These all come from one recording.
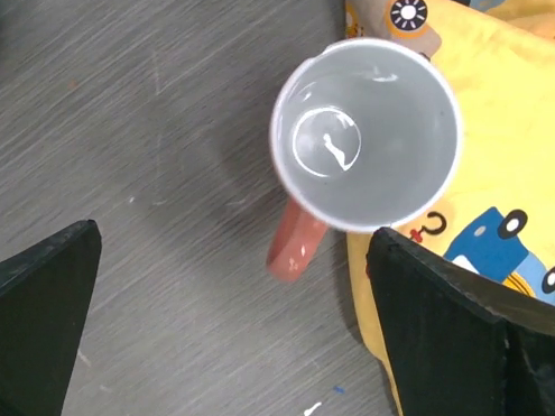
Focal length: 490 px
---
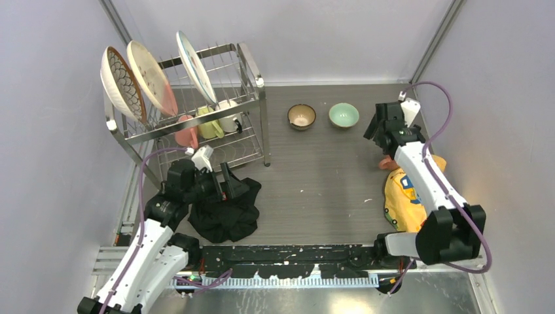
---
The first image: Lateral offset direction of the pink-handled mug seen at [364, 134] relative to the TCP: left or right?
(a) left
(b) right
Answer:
b
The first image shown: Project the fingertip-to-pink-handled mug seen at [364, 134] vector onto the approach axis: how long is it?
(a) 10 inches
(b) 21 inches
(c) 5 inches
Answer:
c
